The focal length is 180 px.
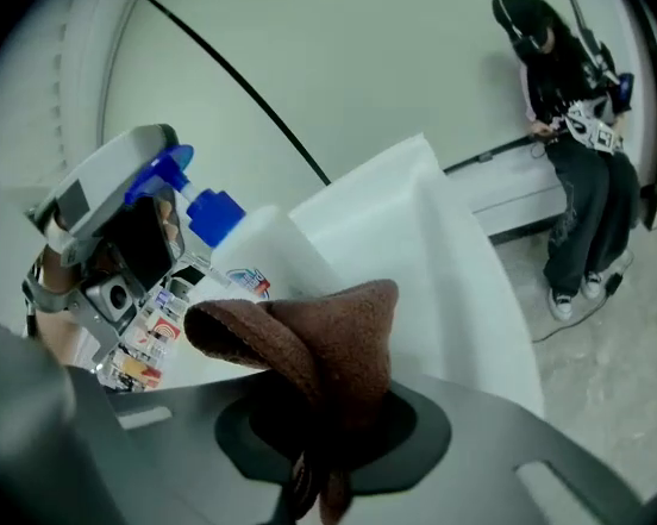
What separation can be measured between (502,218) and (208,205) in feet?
3.47

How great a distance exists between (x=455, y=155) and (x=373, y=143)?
1.399ft

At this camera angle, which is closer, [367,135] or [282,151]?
[367,135]

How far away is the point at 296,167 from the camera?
0.94 meters

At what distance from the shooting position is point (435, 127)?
2.148 feet

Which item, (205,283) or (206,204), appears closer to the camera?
(206,204)

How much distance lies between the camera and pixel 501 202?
59.2 centimetres

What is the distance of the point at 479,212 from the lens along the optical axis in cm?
66.5

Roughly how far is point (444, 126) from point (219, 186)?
1.38 meters

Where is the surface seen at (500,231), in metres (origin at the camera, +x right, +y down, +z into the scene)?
(0.858, -0.171, 0.674)

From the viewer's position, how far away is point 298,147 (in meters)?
0.85

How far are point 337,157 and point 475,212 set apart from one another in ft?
2.39

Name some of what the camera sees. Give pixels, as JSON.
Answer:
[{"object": "cloth", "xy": [326, 331]}]

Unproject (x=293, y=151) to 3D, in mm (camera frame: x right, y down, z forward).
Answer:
(-192, -587, 876)

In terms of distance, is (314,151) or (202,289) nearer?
(202,289)

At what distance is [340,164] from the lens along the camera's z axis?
88.5 centimetres

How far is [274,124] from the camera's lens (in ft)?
2.56

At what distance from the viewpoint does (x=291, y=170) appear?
0.96m
